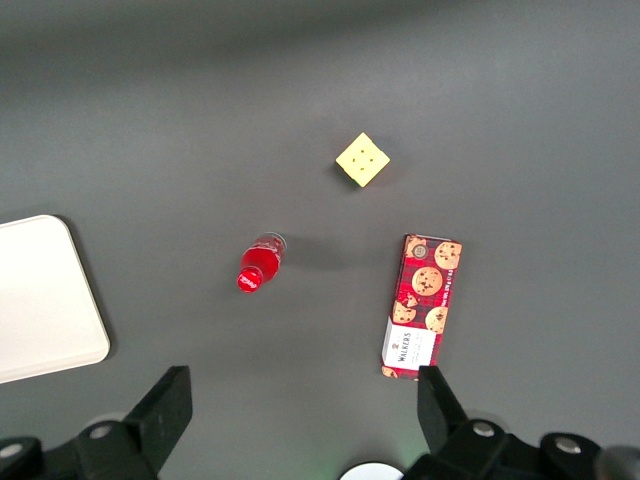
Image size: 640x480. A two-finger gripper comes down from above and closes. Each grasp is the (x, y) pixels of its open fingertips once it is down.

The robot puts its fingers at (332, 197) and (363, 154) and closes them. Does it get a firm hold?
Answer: No

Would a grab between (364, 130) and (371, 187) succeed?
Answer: Yes

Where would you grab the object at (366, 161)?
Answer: [[343, 142], [378, 178]]

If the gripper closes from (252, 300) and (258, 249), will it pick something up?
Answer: Yes

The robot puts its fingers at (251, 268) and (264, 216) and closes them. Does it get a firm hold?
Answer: No

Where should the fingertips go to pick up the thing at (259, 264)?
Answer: [[234, 261], [275, 283]]

